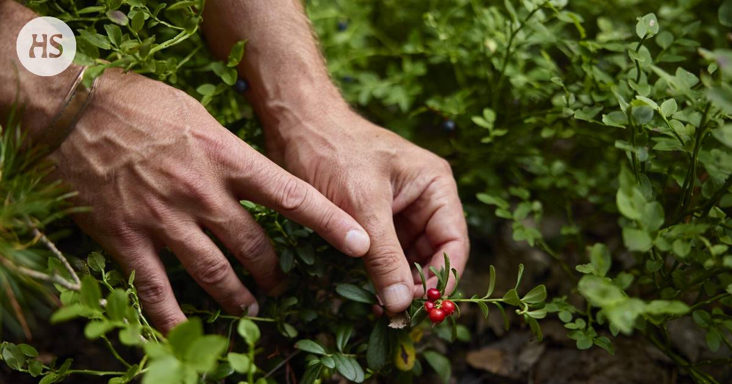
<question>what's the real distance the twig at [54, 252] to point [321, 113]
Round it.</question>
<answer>0.24 metres.</answer>
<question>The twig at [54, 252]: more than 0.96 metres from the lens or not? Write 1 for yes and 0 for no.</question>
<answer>0</answer>
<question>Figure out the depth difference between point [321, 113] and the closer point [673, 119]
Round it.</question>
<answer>0.11 metres.</answer>
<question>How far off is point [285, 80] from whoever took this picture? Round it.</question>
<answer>0.58 metres.</answer>
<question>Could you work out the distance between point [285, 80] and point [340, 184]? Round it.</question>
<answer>0.11 metres.</answer>
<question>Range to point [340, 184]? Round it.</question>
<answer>0.53 metres.</answer>
